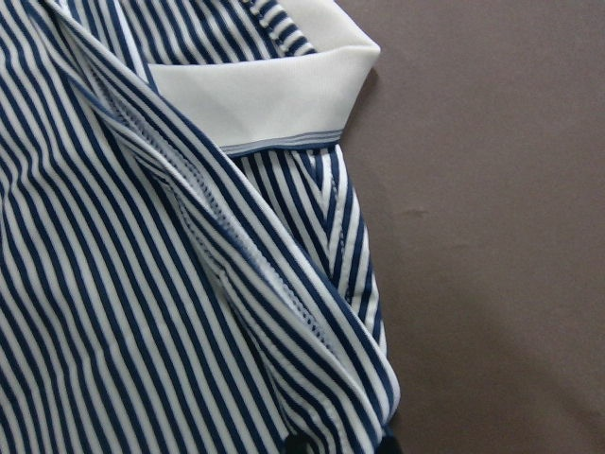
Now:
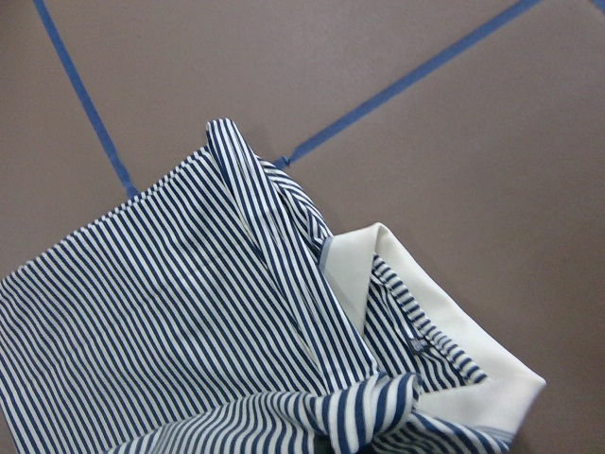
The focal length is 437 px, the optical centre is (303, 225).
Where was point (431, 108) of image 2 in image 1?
out of view
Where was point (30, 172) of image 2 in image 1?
out of view
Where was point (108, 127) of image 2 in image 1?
out of view
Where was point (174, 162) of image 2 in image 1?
out of view
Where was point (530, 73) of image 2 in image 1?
out of view
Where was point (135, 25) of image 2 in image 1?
out of view
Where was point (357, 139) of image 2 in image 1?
out of view
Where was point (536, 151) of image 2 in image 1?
out of view
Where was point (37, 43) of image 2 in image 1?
out of view
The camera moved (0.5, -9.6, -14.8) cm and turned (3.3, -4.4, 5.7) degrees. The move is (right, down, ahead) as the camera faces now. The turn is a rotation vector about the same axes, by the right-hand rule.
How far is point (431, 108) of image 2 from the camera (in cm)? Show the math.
In image 1: out of view, so can't triangulate
Depth ≈ 34.0 cm
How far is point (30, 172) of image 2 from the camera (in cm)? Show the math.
In image 1: out of view, so can't triangulate
Depth ≈ 40.1 cm
